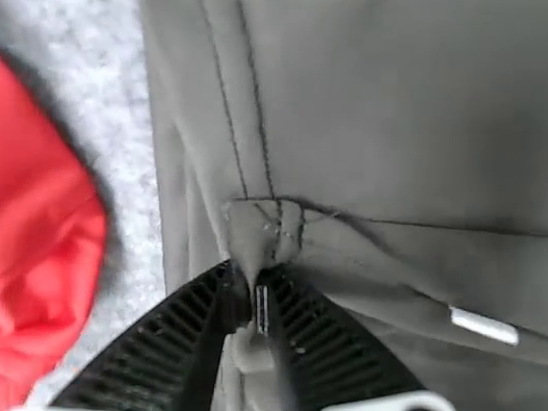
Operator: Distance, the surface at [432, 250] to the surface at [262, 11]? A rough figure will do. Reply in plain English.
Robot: Measured in 3D, the distance from the surface at [432, 250] to the surface at [262, 11] is 8 centimetres.
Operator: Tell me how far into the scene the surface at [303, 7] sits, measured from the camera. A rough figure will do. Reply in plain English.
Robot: Measured from the camera, the surface at [303, 7] is 10 centimetres away.
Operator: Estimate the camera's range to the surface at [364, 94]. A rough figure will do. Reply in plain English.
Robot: The camera depth at the surface at [364, 94] is 12 centimetres.
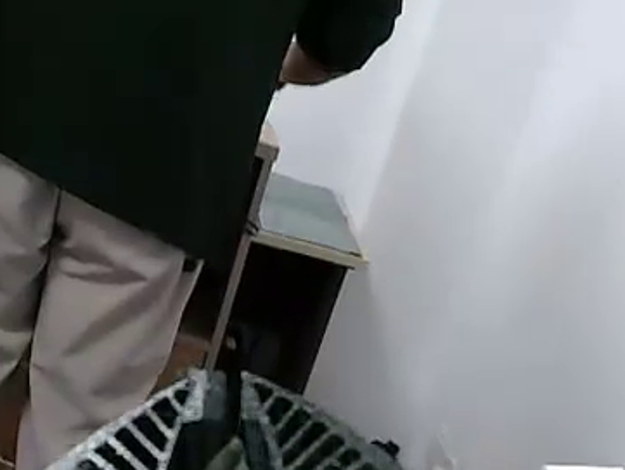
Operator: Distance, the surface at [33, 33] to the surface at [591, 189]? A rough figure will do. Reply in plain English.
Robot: Measured in 3D, the distance from the surface at [33, 33] to the surface at [591, 189] is 76 centimetres.
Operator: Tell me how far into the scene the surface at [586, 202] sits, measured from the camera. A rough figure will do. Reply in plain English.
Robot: Measured from the camera, the surface at [586, 202] is 112 centimetres away.
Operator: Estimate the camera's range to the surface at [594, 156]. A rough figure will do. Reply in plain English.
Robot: The camera depth at the surface at [594, 156] is 112 centimetres.
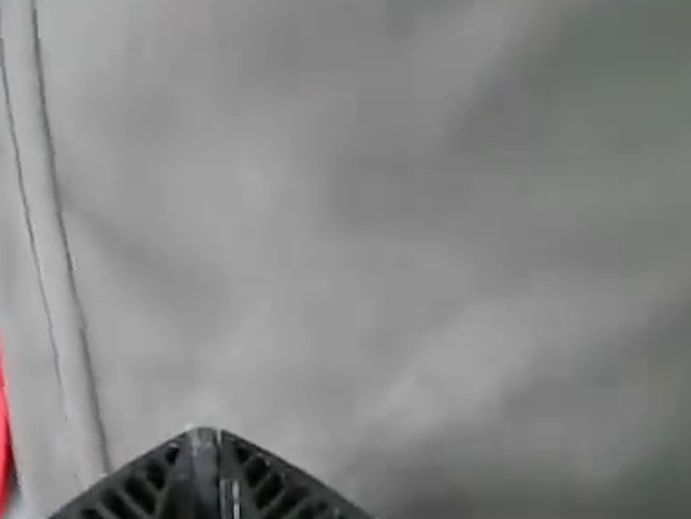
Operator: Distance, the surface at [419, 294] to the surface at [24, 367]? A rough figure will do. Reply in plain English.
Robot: Measured in 3D, the distance from the surface at [419, 294] to the surface at [24, 367] is 9 centimetres.
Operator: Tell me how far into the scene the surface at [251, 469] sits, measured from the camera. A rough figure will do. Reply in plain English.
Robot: Measured from the camera, the surface at [251, 469] is 12 centimetres away.
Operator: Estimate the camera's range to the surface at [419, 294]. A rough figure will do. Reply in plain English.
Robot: The camera depth at the surface at [419, 294] is 19 centimetres.
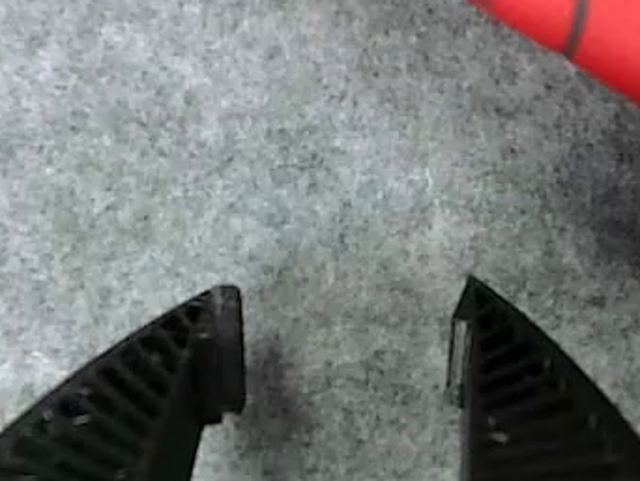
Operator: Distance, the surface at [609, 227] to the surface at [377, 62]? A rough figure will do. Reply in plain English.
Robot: Measured in 3D, the distance from the surface at [609, 227] to the surface at [377, 62] is 4 centimetres.
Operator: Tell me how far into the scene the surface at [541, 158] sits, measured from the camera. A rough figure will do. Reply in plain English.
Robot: Measured from the camera, the surface at [541, 158] is 13 centimetres away.
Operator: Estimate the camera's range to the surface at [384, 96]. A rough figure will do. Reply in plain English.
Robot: The camera depth at the surface at [384, 96] is 13 centimetres.
